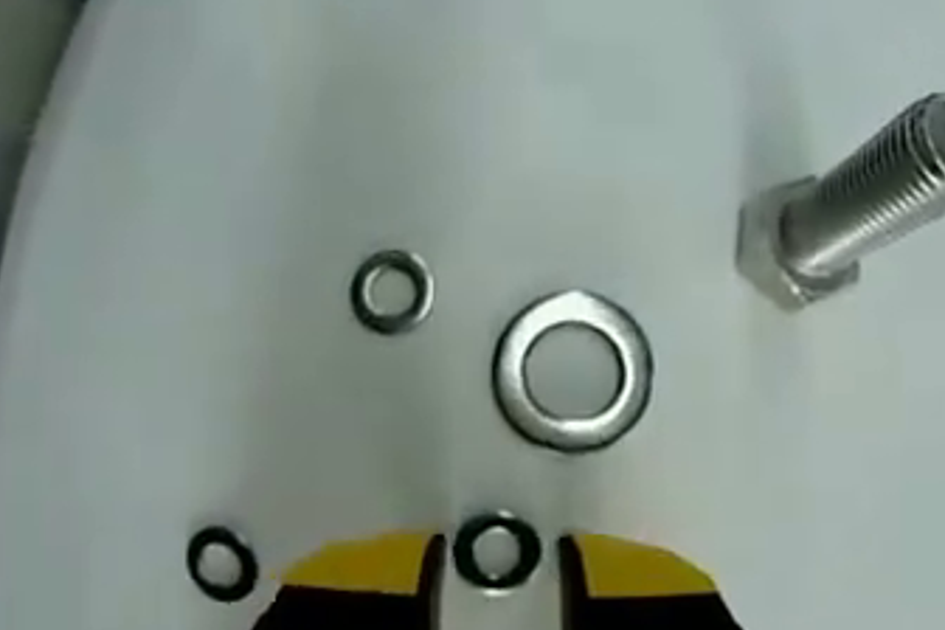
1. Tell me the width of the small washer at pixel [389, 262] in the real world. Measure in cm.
Around 1.9 cm across.
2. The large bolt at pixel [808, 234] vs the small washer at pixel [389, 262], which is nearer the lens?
The large bolt is nearer the lens.
